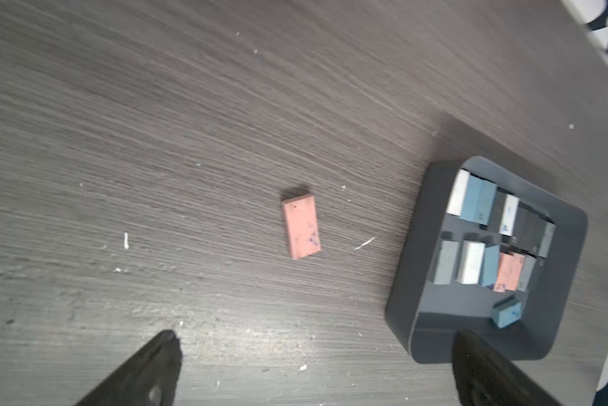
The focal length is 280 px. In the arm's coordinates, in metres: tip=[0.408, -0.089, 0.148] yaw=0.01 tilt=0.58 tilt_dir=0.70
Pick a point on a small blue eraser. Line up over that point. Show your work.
Small blue eraser: at (505, 314)
Going straight down, the gripper lands at: (231, 241)
Error right in the image ≈ 0.342 m
Error up in the image ≈ -0.136 m
Image right, in the arm's axes = (cos(yaw), sin(yaw)) = (cos(0.01), sin(0.01)) = (1.000, 0.010)
Image up, in the arm's axes = (-sin(yaw), cos(yaw)) = (-0.010, 1.000)
Move = error right × image right + error up × image up = 0.342 × (1.000, 0.010) + (-0.136) × (-0.010, 1.000) = (0.343, -0.133) m
Goal = tip + move = (0.408, -0.089) + (0.343, -0.133) = (0.751, -0.222) m
Distance to move = √(0.343² + (-0.133)²) = 0.368 m
Lined up already (within 0.02 m)? 0.368 ≥ 0.02, so no
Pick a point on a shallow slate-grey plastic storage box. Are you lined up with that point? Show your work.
Shallow slate-grey plastic storage box: at (429, 310)
Going straight down, the gripper lands at: (231, 241)
Error right in the image ≈ 0.212 m
Error up in the image ≈ -0.103 m
Image right, in the arm's axes = (cos(yaw), sin(yaw)) = (cos(0.01), sin(0.01)) = (1.000, 0.010)
Image up, in the arm's axes = (-sin(yaw), cos(yaw)) = (-0.010, 1.000)
Move = error right × image right + error up × image up = 0.212 × (1.000, 0.010) + (-0.103) × (-0.010, 1.000) = (0.213, -0.101) m
Goal = tip + move = (0.408, -0.089) + (0.213, -0.101) = (0.621, -0.190) m
Distance to move = √(0.213² + (-0.101)²) = 0.236 m
Lined up (within 0.02 m)? 0.236 ≥ 0.02, so no
